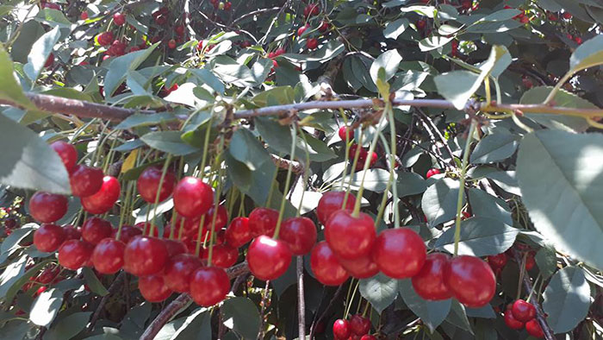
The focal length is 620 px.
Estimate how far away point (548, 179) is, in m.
0.233
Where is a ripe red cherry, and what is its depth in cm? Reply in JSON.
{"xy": [470, 280], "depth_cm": 24.1}
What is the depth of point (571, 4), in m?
0.583
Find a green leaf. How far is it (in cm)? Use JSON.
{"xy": [566, 299], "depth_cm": 42.5}
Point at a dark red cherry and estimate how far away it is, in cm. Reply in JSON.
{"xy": [399, 253], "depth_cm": 23.7}
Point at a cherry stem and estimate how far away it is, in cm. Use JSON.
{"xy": [463, 186], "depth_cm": 24.4}
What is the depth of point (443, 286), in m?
0.252
